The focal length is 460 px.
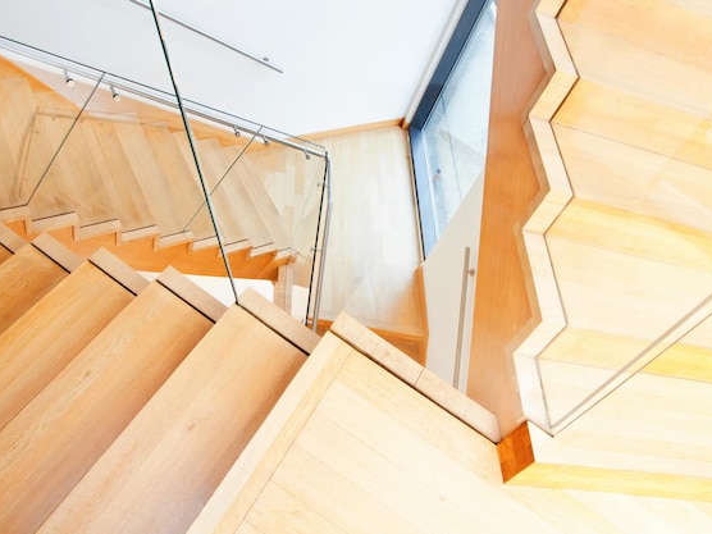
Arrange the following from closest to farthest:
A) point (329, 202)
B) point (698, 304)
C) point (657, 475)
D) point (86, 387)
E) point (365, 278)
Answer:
1. point (698, 304)
2. point (657, 475)
3. point (86, 387)
4. point (329, 202)
5. point (365, 278)

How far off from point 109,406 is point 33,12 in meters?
2.87

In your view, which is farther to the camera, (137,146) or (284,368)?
(137,146)

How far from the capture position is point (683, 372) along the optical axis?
3.67ft

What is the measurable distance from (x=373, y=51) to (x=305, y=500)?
4.02 meters

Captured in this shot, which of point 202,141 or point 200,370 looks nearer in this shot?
point 200,370

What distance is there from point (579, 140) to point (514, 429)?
0.86m

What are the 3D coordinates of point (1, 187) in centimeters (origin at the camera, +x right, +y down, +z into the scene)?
(-178, -40, 229)

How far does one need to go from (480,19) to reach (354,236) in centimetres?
209

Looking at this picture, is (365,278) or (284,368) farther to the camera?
(365,278)

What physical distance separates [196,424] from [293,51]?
340 centimetres

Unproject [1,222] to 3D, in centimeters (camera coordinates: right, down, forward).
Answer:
(-184, -23, 237)

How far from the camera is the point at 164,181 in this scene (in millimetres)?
2917

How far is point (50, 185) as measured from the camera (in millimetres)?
2484

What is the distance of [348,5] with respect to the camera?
3.68 meters

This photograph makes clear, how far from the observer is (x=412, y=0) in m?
3.88

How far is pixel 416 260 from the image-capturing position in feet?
13.3

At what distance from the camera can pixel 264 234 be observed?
129 inches

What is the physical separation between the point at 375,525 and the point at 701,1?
1.71 metres

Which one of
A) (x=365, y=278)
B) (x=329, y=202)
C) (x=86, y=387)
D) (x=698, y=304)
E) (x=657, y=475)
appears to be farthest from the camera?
(x=365, y=278)

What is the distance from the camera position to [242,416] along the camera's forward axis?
3.92 ft

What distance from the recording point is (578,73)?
1320mm

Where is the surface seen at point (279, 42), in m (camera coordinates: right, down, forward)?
(-0.61, -1.78, 3.67)
